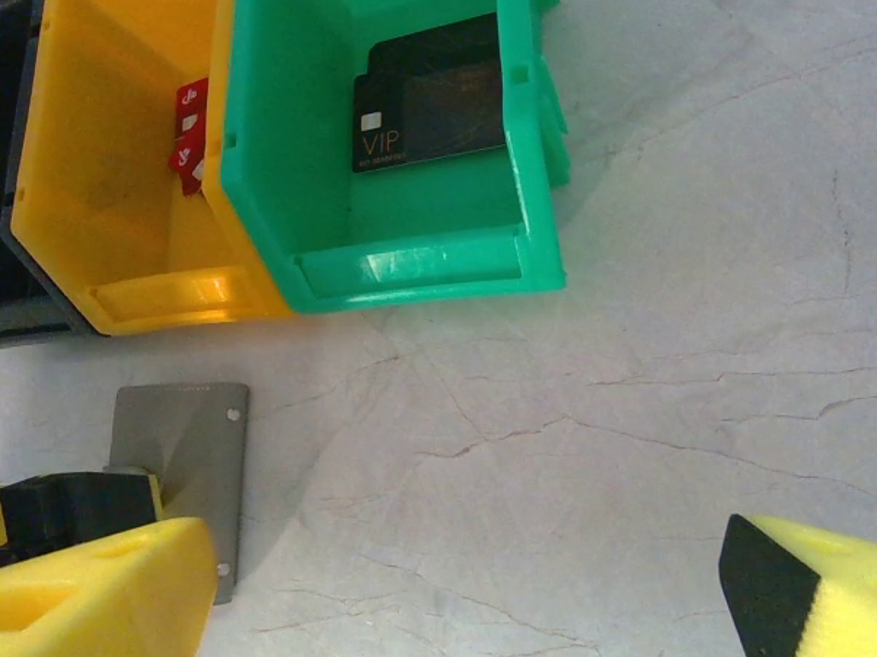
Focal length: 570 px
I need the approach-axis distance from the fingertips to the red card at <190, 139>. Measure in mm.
273 millimetres
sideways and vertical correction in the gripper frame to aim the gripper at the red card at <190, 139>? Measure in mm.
157 millimetres left; 27 millimetres up
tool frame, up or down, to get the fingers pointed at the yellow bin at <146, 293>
down
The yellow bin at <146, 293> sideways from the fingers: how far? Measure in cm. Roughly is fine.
15 centimetres left
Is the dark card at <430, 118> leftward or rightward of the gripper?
left
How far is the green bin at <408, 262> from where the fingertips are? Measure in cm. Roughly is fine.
15 centimetres
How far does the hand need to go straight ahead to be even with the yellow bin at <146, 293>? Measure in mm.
183 millimetres
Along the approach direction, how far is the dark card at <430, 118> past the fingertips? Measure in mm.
223 millimetres
